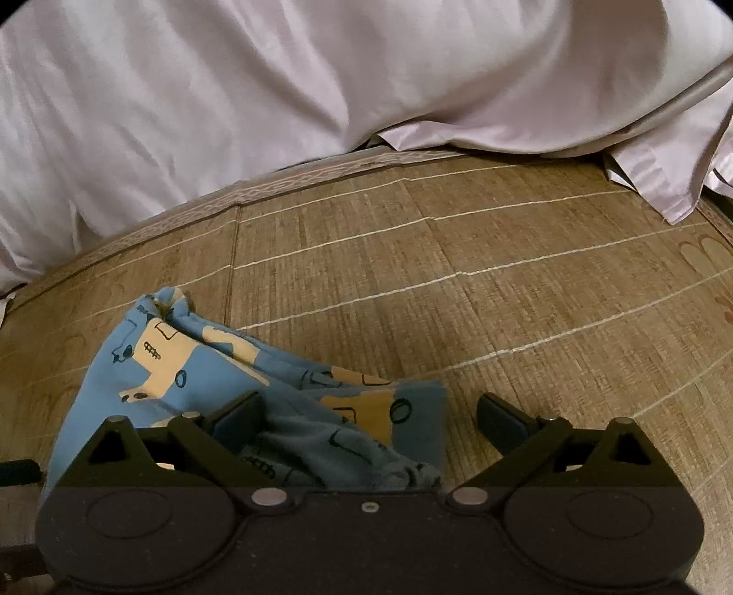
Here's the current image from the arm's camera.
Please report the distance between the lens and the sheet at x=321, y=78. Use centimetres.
27.8
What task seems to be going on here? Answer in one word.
Folding
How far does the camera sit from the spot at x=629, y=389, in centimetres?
14.6
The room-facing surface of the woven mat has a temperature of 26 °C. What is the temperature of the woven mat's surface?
The mat's surface is at 26 °C.
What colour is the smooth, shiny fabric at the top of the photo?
It is a pale pinkish lilac.
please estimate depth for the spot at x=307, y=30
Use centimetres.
23.6
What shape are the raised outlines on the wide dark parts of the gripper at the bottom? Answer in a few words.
Round, like ovals.
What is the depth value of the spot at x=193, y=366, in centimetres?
16.8
